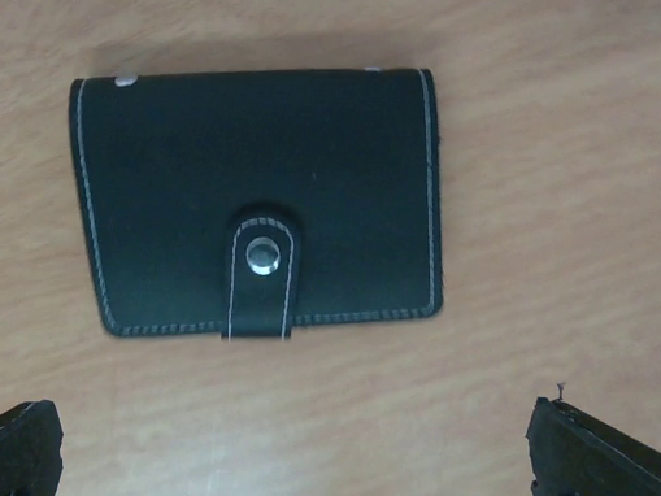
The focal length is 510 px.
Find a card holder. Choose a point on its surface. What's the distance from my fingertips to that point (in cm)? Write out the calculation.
Where the fingertips would meet: at (293, 427), depth: about 9.5 cm
Card holder: at (260, 204), depth: about 14.8 cm
Forward = object depth - fingertip depth = 14.8 - 9.5 = 5.3 cm
Right of the fingertips: about -0.9 cm
Down from the fingertips: about -4.6 cm
Straight-line distance = sqrt(forward^2 + right^2 + down^2) = sqrt(5.3^2 + (-0.9)^2 + (-4.6)^2) = 7.1 cm
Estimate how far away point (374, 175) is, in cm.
14.8
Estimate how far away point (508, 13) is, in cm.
15.6
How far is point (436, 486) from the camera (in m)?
0.186
